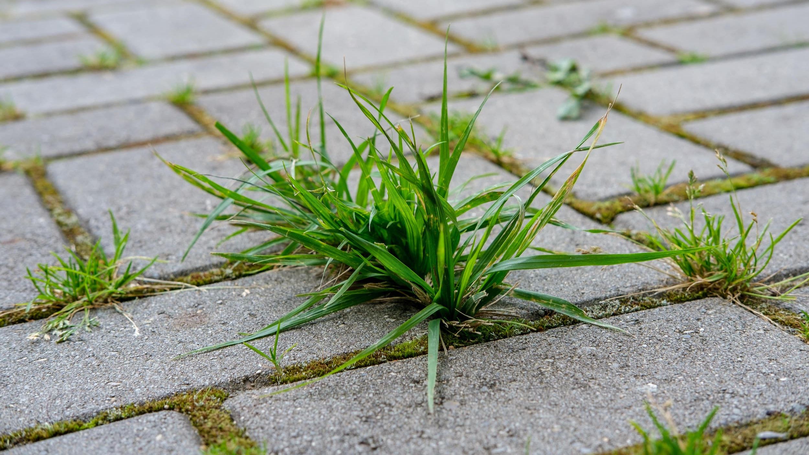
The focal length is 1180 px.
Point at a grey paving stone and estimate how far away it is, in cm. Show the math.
Pixel: (565, 134)
Edges: (432, 105), (748, 168)
Span in pixels = sqrt((748 - 432)^2 + (168 - 105)^2) = 322 px
Real span: about 17.7 cm
Distance = focal length * real span / span in pixels = 1180 * 17.7 / 322 = 64.9 cm
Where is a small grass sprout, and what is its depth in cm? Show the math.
Pixel: (402, 229)
Edges: (171, 164), (681, 253)
Span in pixels = sqrt((681 - 171)^2 + (253 - 164)^2) = 518 px
Real span: about 20.8 cm
Distance = focal length * real span / span in pixels = 1180 * 20.8 / 518 = 47.4 cm
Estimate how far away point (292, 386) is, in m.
0.44
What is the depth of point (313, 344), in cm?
46.2
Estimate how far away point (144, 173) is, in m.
0.62
